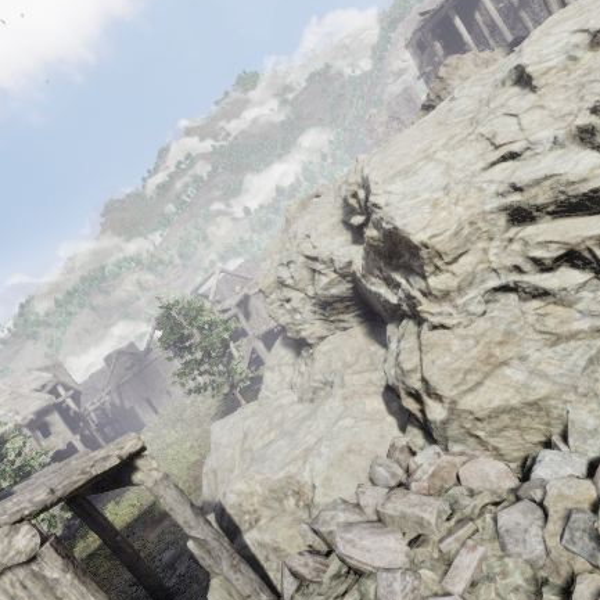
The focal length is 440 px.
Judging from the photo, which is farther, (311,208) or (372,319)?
(311,208)

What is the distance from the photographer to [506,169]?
24.9 feet

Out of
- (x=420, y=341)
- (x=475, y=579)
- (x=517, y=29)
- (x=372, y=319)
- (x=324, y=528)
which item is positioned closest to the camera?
(x=475, y=579)

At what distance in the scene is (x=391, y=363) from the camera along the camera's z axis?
9.14 metres

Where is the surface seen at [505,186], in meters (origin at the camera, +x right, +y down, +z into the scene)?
(3.26, -1.80, 7.37)

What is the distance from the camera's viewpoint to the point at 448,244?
7.67m

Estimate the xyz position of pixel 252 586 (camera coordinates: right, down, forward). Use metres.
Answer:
(-0.89, 5.35, 8.00)

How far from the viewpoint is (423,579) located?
18.9ft

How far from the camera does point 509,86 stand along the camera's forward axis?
323 inches

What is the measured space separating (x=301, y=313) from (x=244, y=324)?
1813 centimetres

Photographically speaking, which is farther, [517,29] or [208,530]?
[517,29]

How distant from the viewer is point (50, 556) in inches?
243

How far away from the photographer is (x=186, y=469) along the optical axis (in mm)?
21641

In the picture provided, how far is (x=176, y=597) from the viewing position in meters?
11.2

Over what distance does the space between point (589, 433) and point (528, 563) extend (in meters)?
2.01

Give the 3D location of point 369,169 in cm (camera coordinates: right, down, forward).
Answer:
(143, -271, 951)

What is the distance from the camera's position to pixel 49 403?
2887 centimetres

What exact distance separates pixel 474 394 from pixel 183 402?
37.6 metres

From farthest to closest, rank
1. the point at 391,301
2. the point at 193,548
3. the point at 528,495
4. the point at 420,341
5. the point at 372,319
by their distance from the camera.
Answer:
1. the point at 372,319
2. the point at 193,548
3. the point at 391,301
4. the point at 420,341
5. the point at 528,495

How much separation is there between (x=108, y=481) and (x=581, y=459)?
7963 mm

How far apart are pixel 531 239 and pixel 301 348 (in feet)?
34.8

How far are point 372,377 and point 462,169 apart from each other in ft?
18.2

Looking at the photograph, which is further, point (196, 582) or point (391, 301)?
point (196, 582)
